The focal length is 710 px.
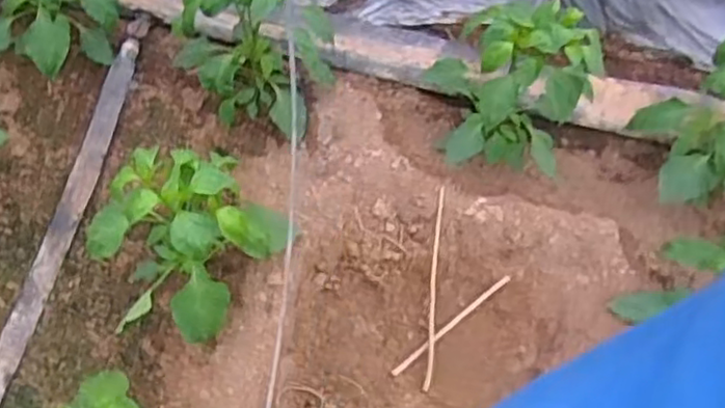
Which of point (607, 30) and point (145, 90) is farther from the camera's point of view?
point (607, 30)

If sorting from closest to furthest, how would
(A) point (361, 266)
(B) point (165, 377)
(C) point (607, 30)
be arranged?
(B) point (165, 377) < (A) point (361, 266) < (C) point (607, 30)

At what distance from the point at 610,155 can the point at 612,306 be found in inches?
18.86

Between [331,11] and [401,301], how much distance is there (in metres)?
0.730

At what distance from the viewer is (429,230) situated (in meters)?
1.515

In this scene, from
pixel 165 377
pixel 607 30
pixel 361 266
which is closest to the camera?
pixel 165 377

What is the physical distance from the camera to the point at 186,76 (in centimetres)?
159.1

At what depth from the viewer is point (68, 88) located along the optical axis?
1.518 meters

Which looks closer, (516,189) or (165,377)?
(165,377)

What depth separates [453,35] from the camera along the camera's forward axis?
5.778 feet

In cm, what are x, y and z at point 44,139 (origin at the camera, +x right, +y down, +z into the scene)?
(-71.1, -14.4, 149.1)

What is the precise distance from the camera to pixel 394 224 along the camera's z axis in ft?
4.914

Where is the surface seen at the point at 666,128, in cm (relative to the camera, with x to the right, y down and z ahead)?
(66.7, -17.1, 170.0)

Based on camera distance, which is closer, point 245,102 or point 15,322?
point 15,322

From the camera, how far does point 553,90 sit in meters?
1.463

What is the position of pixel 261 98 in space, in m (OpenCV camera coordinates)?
(-0.229, -0.237, 1.561)

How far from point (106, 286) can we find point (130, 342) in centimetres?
13.1

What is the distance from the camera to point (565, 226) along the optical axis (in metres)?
1.534

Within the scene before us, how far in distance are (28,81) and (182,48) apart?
372 mm

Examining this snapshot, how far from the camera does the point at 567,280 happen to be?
1.516 meters

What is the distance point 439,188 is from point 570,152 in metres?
0.420

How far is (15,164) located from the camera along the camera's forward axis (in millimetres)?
1461

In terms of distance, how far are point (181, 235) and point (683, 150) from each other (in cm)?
127.0
